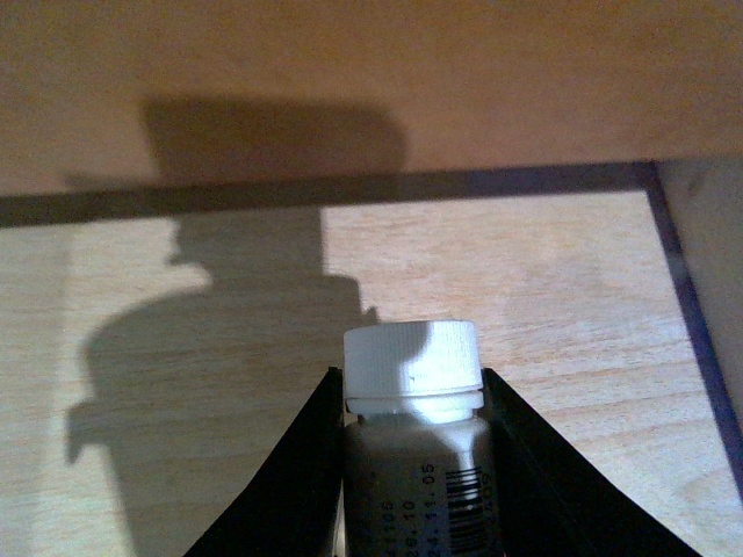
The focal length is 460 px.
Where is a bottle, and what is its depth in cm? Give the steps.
Pixel: (412, 383)
Opposite edges: (344, 445), (490, 437)
Size in the image = √((490 − 344)² + (445 − 437)²) = 146 px
Actual size ≈ 2.6 cm
Depth = focal length × actual size ÷ size in the image = 460 × 2.6 ÷ 146 = 8.2 cm
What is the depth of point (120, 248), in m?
0.204
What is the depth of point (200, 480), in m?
0.175
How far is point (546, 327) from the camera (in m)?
0.202
